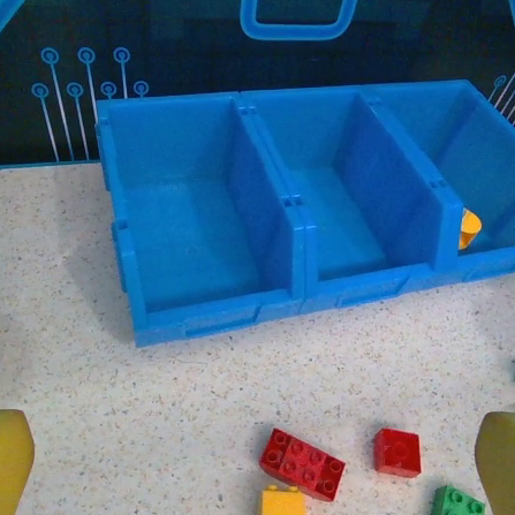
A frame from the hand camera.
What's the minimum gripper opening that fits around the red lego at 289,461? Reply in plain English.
The real-world width of the red lego at 289,461 is close to 3 centimetres.
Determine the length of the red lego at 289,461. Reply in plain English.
Along its longest axis, the red lego at 289,461 measures 6 centimetres.
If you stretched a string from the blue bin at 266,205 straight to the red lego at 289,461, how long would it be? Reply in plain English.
The distance of the blue bin at 266,205 from the red lego at 289,461 is about 22 centimetres.
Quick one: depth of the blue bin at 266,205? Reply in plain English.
Looking through the camera, the blue bin at 266,205 is about 42 centimetres away.
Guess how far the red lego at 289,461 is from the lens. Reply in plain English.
The depth at the red lego at 289,461 is 35 centimetres.
